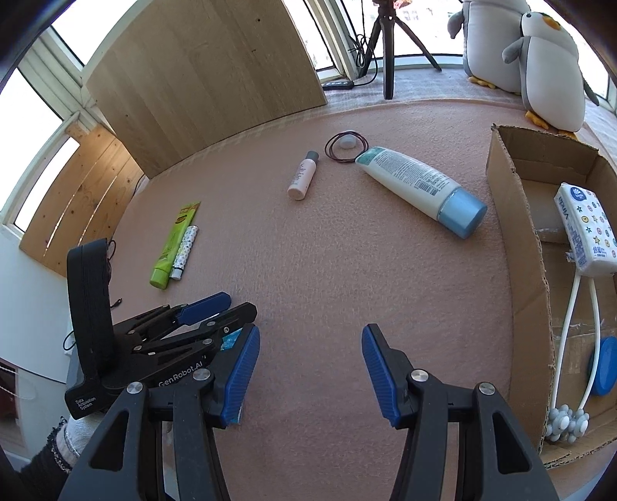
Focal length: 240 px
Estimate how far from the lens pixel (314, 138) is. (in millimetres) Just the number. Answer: 305
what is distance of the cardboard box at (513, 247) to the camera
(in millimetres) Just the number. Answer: 129
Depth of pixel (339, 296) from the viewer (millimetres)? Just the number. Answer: 192
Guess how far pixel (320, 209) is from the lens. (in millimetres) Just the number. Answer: 242
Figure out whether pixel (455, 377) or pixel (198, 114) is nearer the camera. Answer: pixel (455, 377)
